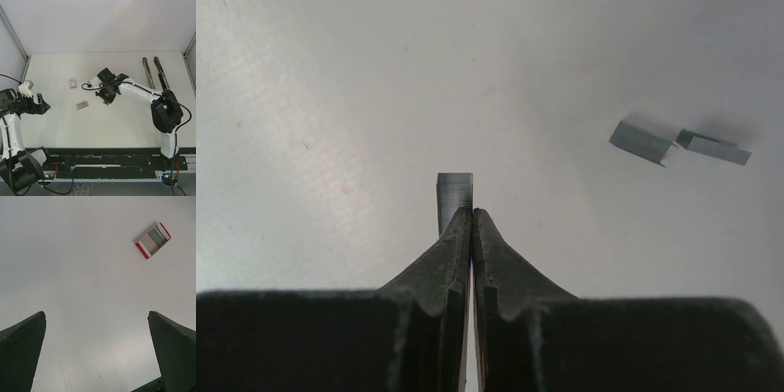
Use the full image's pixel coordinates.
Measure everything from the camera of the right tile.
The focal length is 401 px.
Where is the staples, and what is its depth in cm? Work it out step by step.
Pixel: (454, 190)
Opposite edges: (436, 205), (472, 205)
Span in pixels = 472 - 436 = 36 px
Real span: about 1.2 cm
Depth = focal length * real span / span in pixels = 401 * 1.2 / 36 = 13.4 cm
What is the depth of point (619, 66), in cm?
19.7
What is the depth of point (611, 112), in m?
0.21
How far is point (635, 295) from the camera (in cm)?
26.0
